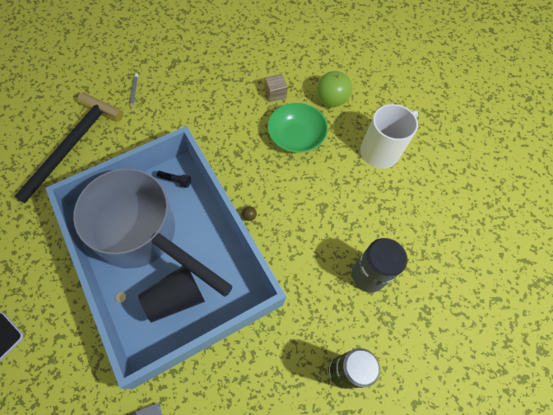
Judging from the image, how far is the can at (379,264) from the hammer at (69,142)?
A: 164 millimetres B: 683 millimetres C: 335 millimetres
B: 683 millimetres
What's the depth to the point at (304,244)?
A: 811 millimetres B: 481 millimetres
A: 811 millimetres
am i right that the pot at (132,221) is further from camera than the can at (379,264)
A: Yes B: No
A: Yes
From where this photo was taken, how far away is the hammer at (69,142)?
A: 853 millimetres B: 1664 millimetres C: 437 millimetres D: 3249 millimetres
A: 853 millimetres
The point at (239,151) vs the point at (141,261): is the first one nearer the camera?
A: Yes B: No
B: No
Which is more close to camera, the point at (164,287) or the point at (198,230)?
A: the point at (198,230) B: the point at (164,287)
B: the point at (164,287)
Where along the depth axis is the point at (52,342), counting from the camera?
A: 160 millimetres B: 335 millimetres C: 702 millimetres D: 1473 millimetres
C: 702 millimetres
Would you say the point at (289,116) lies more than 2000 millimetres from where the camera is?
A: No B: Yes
A: No
